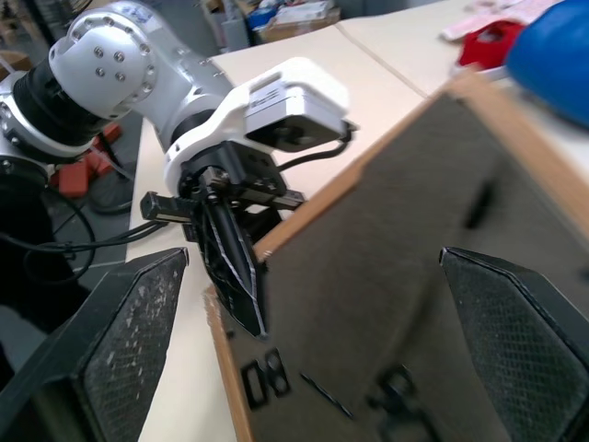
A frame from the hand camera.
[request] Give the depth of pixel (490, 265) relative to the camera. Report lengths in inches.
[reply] Around 3.2 inches.
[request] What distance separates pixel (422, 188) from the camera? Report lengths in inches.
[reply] Around 5.4 inches.
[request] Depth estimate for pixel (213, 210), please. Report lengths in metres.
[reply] Around 0.179 metres.
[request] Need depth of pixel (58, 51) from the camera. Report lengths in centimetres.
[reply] Around 21.1 centimetres.
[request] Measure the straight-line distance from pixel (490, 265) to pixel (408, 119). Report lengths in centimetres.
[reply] Around 8.5 centimetres.
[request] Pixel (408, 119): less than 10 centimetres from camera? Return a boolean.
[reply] False
